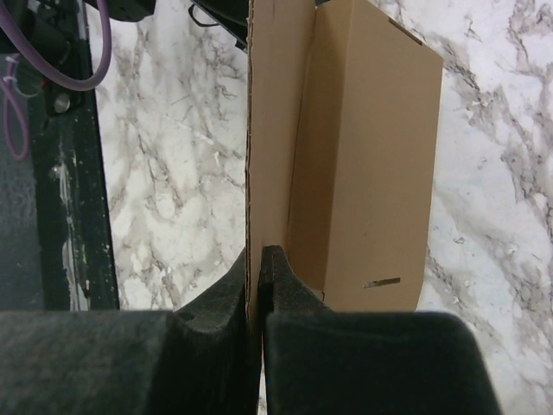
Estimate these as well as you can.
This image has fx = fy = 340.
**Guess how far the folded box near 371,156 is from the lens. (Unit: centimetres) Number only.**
22.1

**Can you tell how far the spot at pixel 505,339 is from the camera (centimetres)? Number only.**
31.1

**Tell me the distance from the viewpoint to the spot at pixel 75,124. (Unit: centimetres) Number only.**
50.4

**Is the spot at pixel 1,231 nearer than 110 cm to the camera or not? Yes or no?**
yes

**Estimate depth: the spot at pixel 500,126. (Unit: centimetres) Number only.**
33.0

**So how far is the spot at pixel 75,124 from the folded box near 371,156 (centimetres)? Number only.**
47.0

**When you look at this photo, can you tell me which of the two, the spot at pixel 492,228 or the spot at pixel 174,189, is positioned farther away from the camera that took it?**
spot at pixel 174,189

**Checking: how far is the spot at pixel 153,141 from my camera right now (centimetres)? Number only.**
45.7

